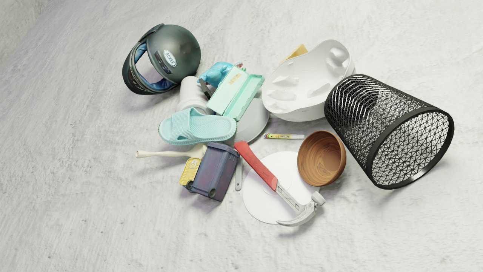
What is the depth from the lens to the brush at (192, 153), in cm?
115.6
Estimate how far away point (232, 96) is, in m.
1.149
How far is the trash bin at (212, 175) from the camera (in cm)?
103.3
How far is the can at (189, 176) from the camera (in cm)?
109.7
